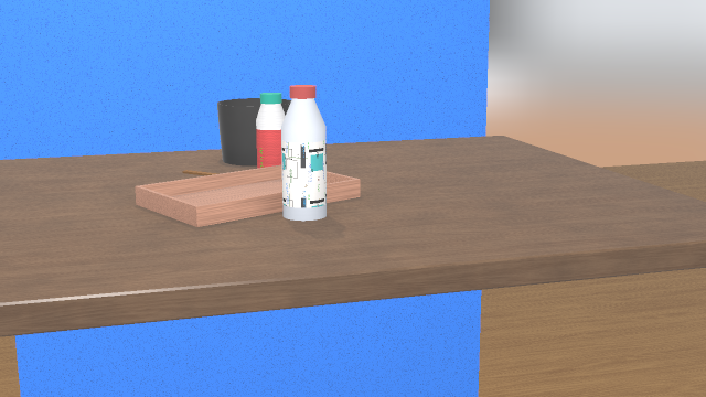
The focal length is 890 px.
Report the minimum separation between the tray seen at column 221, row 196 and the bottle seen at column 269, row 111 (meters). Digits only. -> 0.005
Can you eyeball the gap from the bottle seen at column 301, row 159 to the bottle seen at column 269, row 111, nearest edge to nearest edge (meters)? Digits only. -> 0.184
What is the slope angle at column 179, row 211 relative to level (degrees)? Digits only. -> 90
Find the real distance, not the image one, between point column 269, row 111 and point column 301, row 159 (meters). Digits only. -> 0.241
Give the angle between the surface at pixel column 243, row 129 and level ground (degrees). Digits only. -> 87
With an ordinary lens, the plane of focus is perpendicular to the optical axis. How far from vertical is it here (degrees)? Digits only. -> 13
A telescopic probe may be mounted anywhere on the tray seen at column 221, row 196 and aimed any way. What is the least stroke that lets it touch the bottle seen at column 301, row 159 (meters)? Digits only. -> 0.008
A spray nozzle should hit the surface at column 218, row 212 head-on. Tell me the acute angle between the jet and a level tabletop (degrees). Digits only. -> 0
